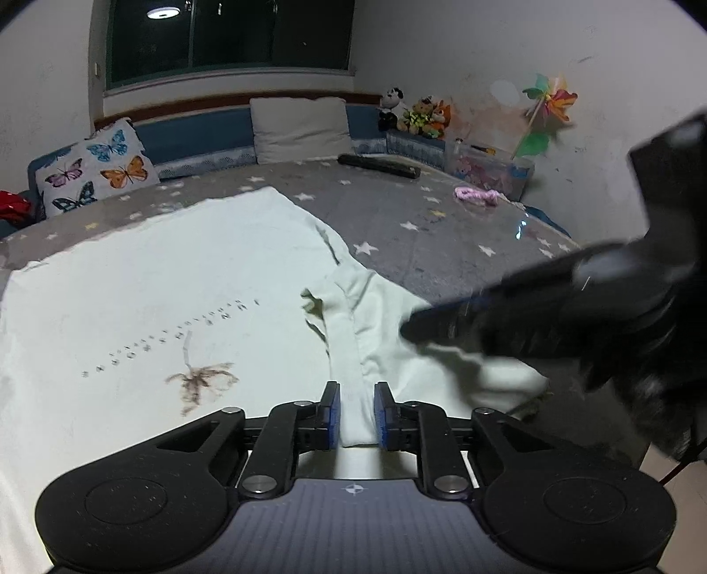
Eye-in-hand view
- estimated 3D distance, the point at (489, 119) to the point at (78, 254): 1.90 m
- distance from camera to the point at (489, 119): 1.50 m
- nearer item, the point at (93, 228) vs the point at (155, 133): the point at (93, 228)
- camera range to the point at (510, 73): 1.25 m
